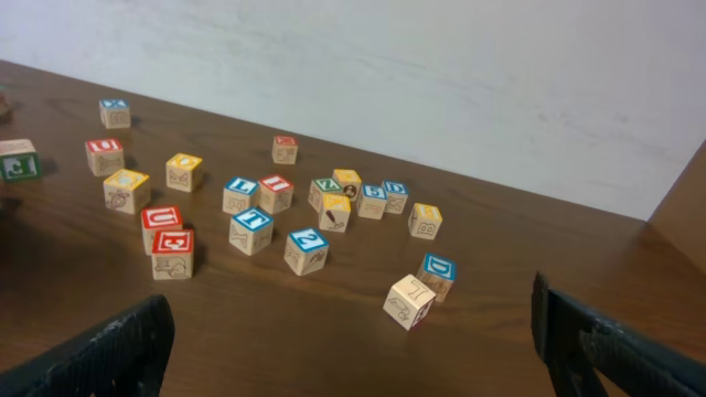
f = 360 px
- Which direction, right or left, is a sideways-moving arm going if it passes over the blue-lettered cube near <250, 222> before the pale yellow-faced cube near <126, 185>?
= left
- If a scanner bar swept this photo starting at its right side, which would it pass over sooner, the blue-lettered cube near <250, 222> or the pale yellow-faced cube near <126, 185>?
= the blue-lettered cube
